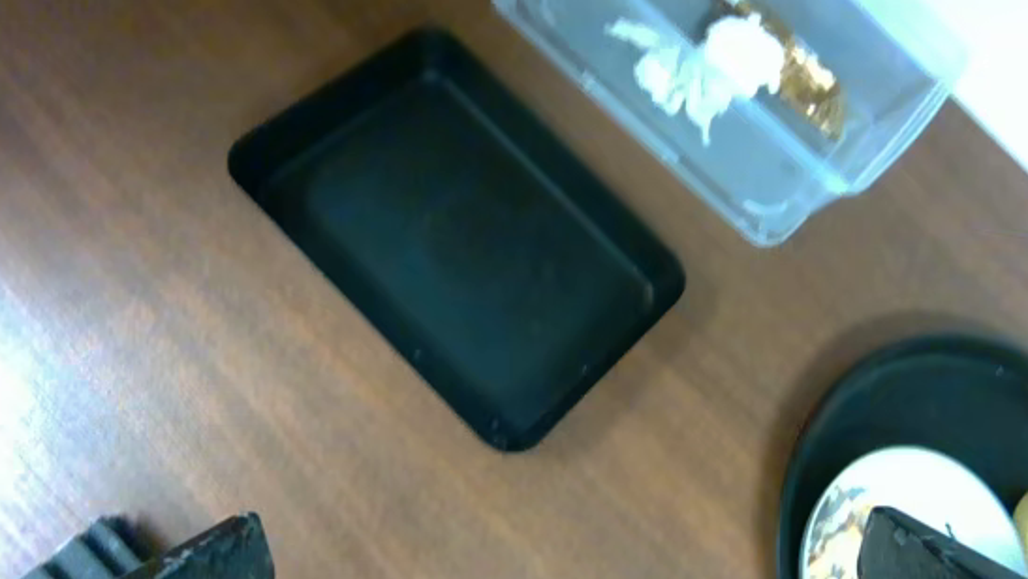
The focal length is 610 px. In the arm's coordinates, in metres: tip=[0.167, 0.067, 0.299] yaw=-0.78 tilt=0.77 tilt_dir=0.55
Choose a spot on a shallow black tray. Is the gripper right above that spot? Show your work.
Shallow black tray: at (504, 271)
Where the gripper would land: (457, 514)
Error right in the picture ≈ 0.023 m
Error up in the picture ≈ 0.166 m
Picture right, in the arm's axes = (cos(yaw), sin(yaw)) = (cos(-0.78), sin(-0.78)) = (0.711, -0.703)
Picture up, in the arm's axes = (-sin(yaw), cos(yaw)) = (0.703, 0.711)
Move = error right × picture right + error up × picture up = 0.023 × (0.711, -0.703) + 0.166 × (0.703, 0.711) = (0.133, 0.102) m
New position = tip + move = (0.167, 0.067) + (0.133, 0.102) = (0.300, 0.169) m
Length of the move = √(0.133² + 0.102²) = 0.168 m
Lined up (within 0.02 m)? 0.168 ≥ 0.02, so no
